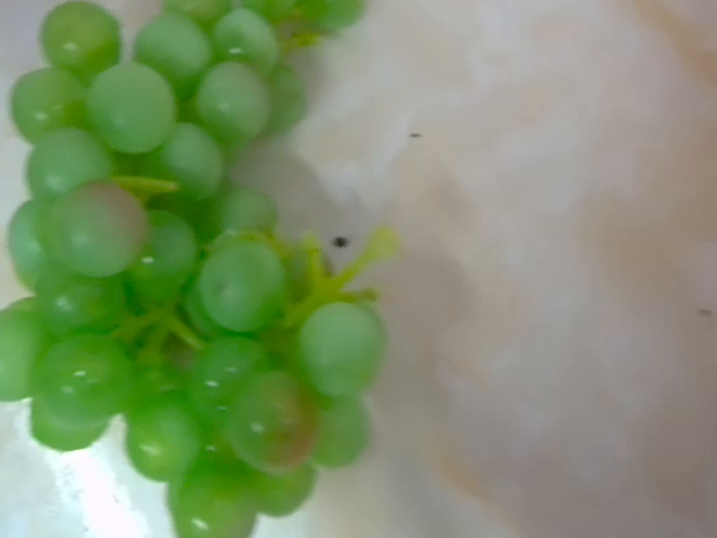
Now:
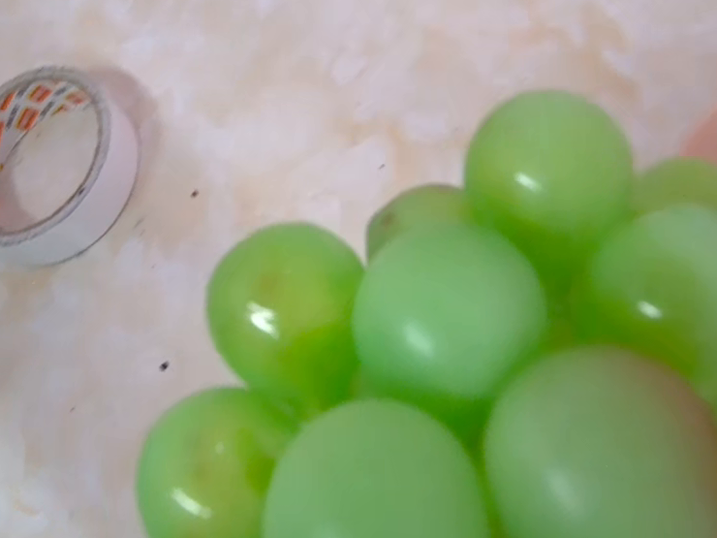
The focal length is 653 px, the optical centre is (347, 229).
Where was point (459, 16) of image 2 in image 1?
out of view
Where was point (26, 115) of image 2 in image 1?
out of view
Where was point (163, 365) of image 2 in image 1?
out of view
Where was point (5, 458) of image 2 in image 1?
out of view
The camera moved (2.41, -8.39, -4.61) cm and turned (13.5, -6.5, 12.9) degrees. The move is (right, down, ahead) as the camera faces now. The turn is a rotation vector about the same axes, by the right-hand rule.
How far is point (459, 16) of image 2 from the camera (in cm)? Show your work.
Match in image 1: out of view, so can't triangulate
Estimated depth ≈ 30.0 cm
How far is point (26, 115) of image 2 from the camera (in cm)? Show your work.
Match in image 1: out of view, so can't triangulate
Estimated depth ≈ 33.9 cm
